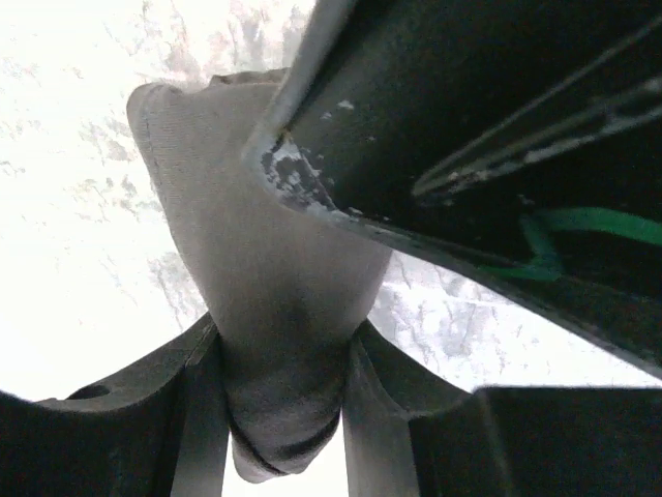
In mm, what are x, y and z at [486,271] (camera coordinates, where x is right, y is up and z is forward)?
(21, -3, 63)

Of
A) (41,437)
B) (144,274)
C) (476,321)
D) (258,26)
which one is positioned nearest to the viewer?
(41,437)

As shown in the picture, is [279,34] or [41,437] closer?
[41,437]

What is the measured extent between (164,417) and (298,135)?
48mm

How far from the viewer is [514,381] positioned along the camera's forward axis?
19.1 cm

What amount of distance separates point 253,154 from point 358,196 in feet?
0.068

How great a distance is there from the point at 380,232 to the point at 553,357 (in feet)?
0.485

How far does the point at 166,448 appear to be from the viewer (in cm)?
6.8

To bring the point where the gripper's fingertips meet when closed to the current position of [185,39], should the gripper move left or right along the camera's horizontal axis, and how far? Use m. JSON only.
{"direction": "left", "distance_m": 0.024}

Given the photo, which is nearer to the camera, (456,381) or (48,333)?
(48,333)

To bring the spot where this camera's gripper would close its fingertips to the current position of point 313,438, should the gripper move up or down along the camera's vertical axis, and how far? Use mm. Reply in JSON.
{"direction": "down", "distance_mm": 34}

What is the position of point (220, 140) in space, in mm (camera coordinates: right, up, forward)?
(-22, 21, 87)

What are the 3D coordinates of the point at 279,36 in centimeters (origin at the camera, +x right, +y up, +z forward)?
(-1.4, 5.5, 11.6)

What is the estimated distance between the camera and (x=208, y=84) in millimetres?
121

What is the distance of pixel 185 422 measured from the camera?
0.255 feet

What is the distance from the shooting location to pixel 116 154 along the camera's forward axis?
12.8 centimetres

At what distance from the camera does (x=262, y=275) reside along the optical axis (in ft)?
0.312

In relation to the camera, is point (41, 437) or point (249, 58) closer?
point (41, 437)

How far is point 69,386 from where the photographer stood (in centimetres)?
17.3

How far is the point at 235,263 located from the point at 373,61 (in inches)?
2.15

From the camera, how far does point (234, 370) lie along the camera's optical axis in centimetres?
10.8

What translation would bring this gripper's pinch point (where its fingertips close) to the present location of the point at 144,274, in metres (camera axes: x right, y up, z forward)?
(-0.050, 0.009, 0.001)

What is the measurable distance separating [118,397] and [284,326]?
0.043 meters

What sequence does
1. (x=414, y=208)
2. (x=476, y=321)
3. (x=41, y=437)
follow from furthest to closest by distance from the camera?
(x=476, y=321)
(x=414, y=208)
(x=41, y=437)

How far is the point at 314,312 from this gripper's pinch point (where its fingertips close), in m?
0.049

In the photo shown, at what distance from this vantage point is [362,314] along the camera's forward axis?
111mm

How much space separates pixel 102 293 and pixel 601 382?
7.95 inches
